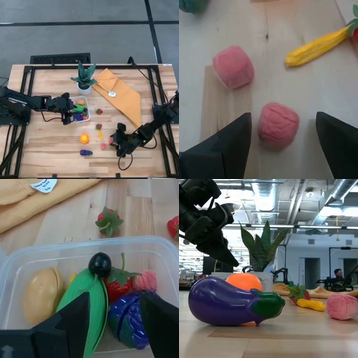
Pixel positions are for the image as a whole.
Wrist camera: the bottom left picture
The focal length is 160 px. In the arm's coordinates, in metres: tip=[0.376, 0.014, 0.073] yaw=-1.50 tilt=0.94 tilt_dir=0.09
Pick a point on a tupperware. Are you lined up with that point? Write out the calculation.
Tupperware: at (87, 246)
Spot straight below the gripper: (111, 316)
Offset right in the picture ≈ -0.023 m
Offset up in the picture ≈ 0.067 m
Picture right, in the arm's axes = (cos(yaw), sin(yaw)) = (cos(-1.50), sin(-1.50)) = (0.071, -0.997)
Picture up, in the arm's axes = (-sin(yaw), cos(yaw)) = (0.997, 0.071)
Move = offset right × picture right + offset up × picture up = -0.023 × (0.071, -0.997) + 0.067 × (0.997, 0.071) = (0.065, 0.028) m
Goal = tip + move = (0.376, 0.014) + (0.065, 0.028) = (0.441, 0.042) m
Distance to move = √(0.065² + 0.028²) = 0.071 m
Lined up (within 0.02 m)? 0.071 ≥ 0.02, so no
